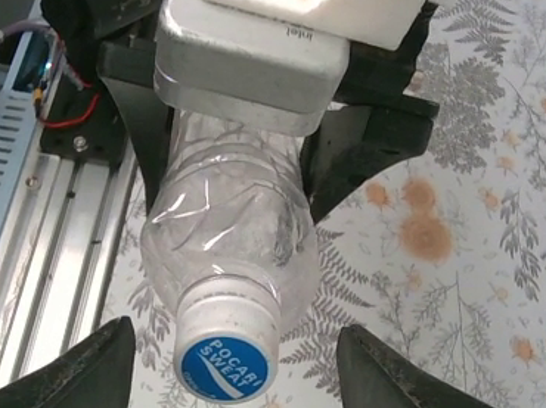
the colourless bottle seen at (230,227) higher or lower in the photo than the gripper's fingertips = Higher.
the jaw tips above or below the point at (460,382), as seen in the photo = Above.
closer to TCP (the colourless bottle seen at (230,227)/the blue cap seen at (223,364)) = The blue cap.
